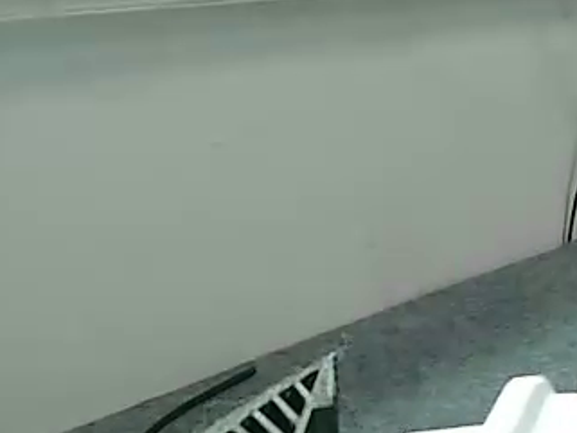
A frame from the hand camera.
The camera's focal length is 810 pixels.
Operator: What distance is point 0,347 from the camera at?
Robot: 0.473 m
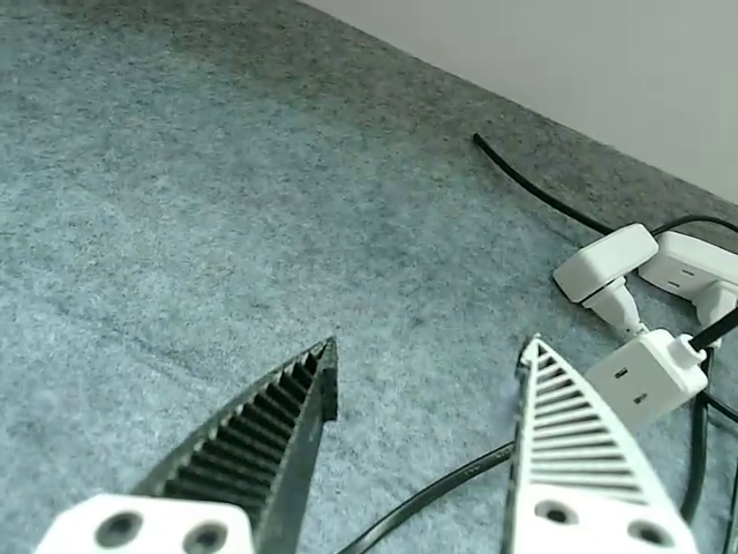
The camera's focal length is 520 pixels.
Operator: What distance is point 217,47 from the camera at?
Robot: 0.347 m
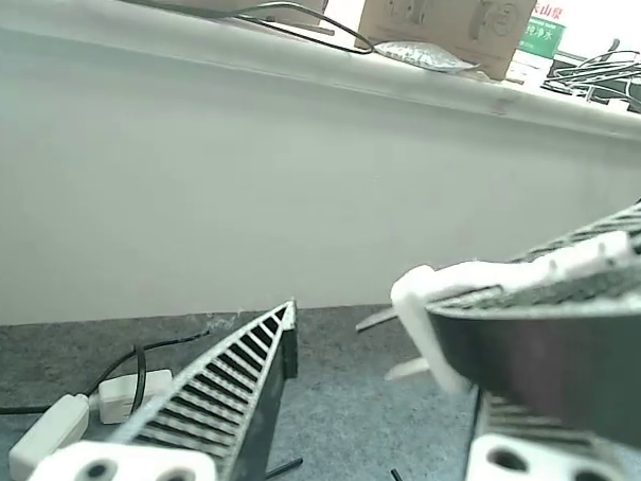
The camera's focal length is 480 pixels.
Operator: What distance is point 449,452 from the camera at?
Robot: 0.376 m
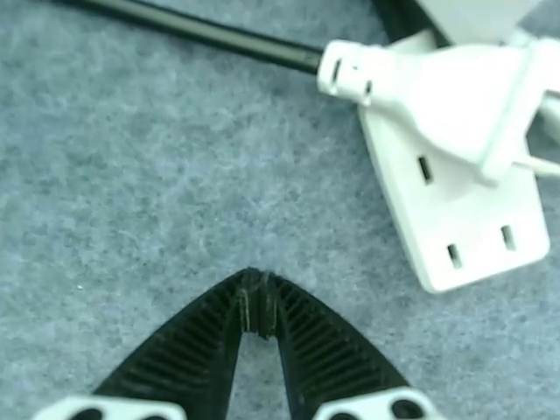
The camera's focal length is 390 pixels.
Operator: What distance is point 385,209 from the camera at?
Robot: 0.112 m
